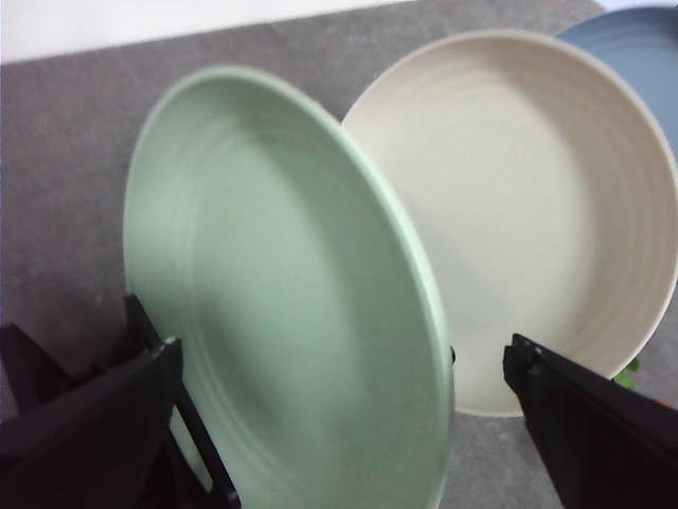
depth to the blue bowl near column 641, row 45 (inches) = 13.3
